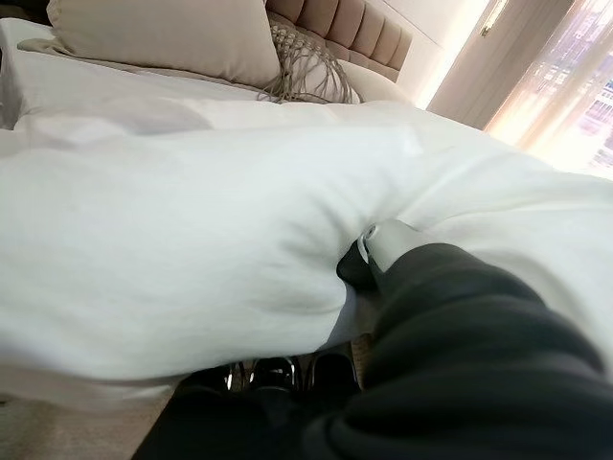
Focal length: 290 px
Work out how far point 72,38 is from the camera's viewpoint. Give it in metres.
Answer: 0.56
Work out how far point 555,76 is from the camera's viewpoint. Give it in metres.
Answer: 1.88
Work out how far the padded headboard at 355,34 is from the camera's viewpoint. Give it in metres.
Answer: 1.37
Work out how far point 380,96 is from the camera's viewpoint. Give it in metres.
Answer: 1.26
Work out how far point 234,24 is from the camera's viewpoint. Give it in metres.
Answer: 0.80
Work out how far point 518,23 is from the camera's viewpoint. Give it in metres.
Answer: 1.78
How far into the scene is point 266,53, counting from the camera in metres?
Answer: 0.88
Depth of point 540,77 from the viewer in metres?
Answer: 1.92
